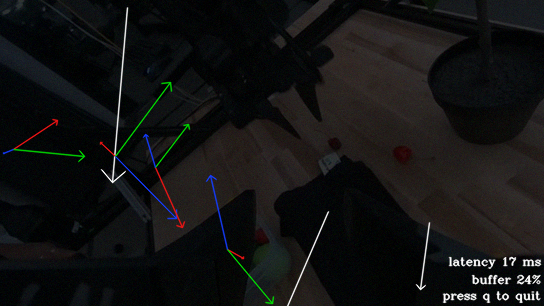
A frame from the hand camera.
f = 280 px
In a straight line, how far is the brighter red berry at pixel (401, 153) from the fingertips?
roughly 33.7 cm
